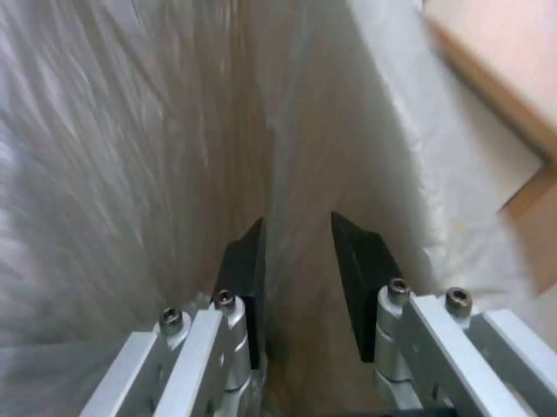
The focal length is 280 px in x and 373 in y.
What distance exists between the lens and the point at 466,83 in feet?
0.808

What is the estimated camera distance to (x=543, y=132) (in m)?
0.205

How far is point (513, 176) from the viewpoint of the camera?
227 mm

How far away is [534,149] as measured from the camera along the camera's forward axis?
0.694 feet
